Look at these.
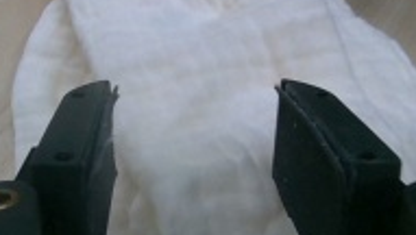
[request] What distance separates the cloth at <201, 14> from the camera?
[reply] Approx. 6.3 in.
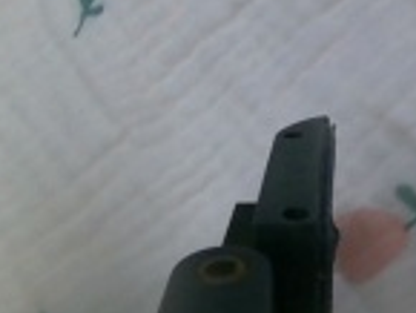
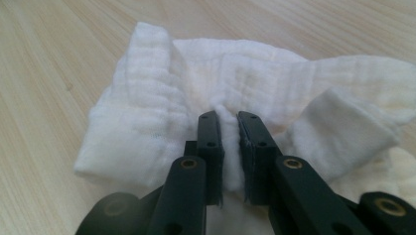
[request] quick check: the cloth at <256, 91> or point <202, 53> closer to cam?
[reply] The cloth at <256, 91>.
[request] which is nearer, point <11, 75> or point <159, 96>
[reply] Point <159, 96>.
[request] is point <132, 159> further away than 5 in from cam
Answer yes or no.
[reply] No.
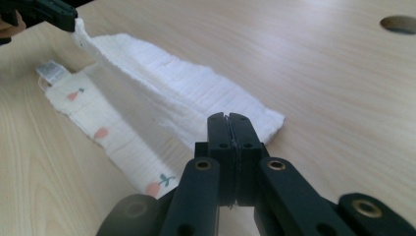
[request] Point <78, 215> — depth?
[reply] Approx. 7.0 in.
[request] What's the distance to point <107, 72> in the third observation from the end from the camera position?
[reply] Approx. 6.0 in.
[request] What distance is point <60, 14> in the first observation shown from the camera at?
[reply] Approx. 6.8 in.
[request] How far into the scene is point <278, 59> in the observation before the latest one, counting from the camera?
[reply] Approx. 4.7 in.
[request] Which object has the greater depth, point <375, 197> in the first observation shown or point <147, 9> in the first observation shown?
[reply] Point <147, 9> in the first observation shown.
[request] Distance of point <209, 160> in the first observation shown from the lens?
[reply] Approx. 4.4 in.
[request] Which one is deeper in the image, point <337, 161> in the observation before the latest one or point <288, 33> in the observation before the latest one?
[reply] Point <288, 33> in the observation before the latest one.
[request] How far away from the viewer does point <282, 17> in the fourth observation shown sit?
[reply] Approx. 13.1 in.
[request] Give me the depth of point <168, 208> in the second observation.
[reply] Approx. 5.2 in.
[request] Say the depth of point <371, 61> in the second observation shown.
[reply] Approx. 5.0 in.
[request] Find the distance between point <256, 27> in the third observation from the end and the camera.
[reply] Approx. 5.6 in.
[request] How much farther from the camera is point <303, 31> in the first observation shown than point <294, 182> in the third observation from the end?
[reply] 2.8 in.
